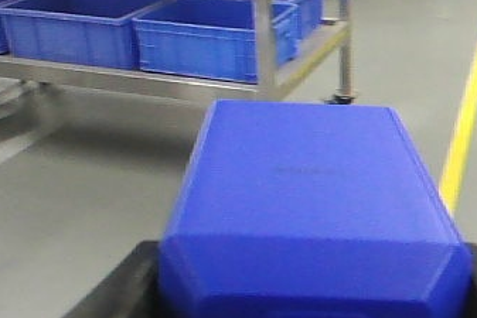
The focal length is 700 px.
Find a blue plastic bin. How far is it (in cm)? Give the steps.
Position in the image: (314, 257)
Edges: (162, 291), (466, 291)
Size in pixels = 466 - 162 = 304 px
Actual size ≈ 4.5 cm
Depth = focal length × actual size / size in pixels = 700 × 4.5 / 304 = 10.4 cm
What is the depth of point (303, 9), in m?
2.175
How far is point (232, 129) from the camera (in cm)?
16.8
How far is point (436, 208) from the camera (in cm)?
11.6
